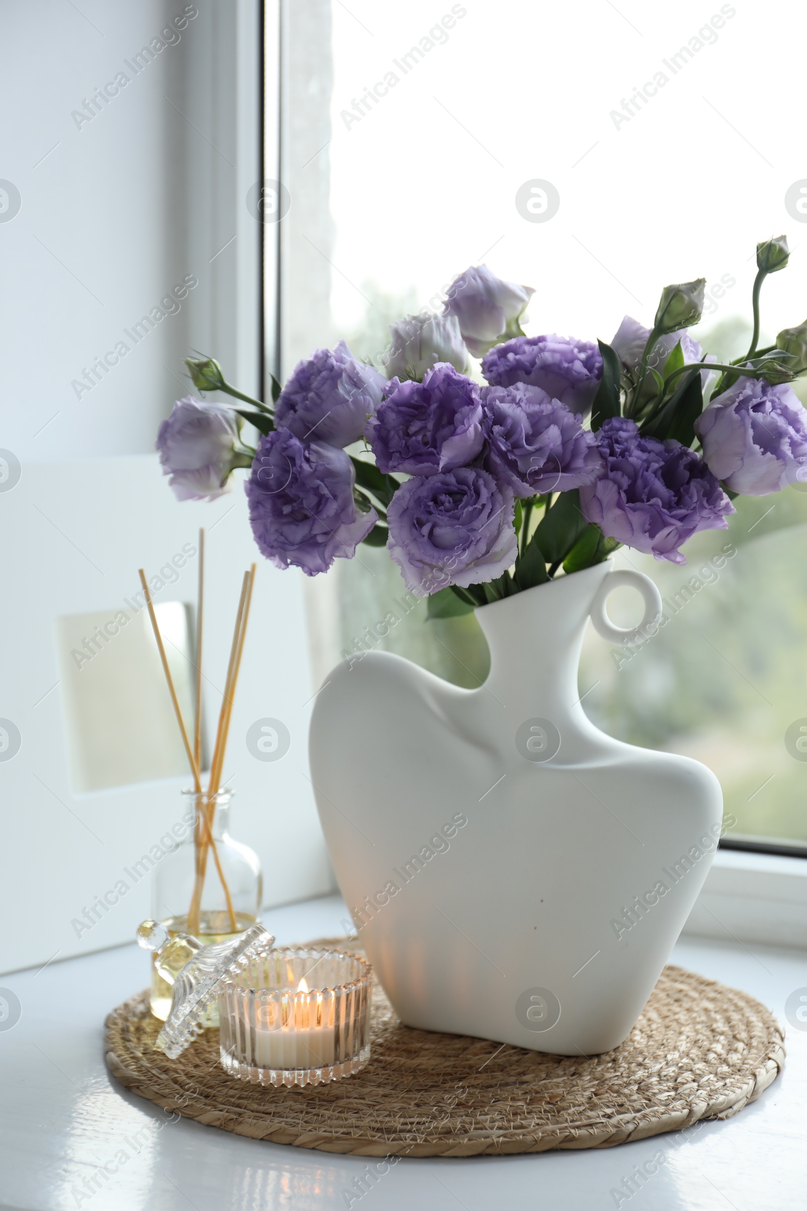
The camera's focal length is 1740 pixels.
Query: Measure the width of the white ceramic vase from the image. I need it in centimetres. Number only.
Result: 21.6
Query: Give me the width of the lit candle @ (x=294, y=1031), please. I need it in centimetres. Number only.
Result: 5.2
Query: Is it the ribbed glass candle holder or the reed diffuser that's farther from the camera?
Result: reed diffuser
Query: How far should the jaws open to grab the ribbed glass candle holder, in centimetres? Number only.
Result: 8.6
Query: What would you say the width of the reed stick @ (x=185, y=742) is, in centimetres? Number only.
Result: 0.3
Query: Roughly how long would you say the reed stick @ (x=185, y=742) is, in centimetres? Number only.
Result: 22.4
